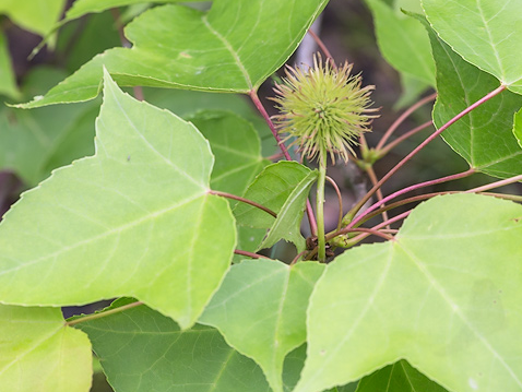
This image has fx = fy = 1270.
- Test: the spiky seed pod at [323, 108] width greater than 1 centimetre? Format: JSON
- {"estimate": true}
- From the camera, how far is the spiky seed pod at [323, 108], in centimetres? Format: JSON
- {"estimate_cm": 35.6}
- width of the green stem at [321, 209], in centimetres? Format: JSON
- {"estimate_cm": 0.2}
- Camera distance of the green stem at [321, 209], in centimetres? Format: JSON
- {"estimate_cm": 33.3}
